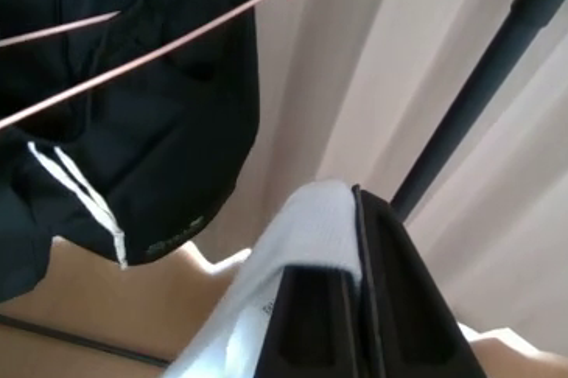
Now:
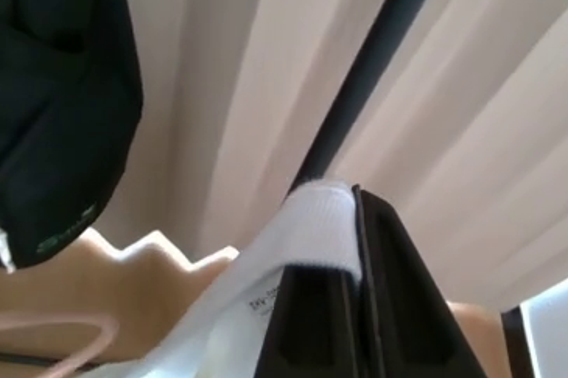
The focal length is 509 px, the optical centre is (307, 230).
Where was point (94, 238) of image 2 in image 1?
[193, 253]
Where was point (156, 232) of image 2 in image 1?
[246, 250]
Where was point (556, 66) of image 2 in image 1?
out of view
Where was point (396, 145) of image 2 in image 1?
[492, 184]
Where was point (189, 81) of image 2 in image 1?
[294, 110]
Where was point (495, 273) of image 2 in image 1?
out of view
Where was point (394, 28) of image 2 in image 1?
[499, 69]
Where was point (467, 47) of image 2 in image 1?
out of view
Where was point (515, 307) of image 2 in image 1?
out of view
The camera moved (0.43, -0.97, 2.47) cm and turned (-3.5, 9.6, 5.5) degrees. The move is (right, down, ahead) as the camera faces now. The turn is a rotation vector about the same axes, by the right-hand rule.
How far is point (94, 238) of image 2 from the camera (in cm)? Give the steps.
In image 1: (193, 253)
Lens distortion: small
Corrected for the turn = (193, 253) rotated by (3.5, -9.6, -5.5) degrees = (101, 238)
Disparity in x = 101 - 94 = 7 px, too small to triangulate
Depth ≈ 133.3 cm
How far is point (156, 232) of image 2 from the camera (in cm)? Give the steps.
In image 1: (246, 250)
Lens distortion: small
Corrected for the turn = (246, 250) rotated by (3.5, -9.6, -5.5) degrees = (158, 229)
Disparity in y = 229 - 232 = -3 px, too small to triangulate
Depth ≈ 134.6 cm
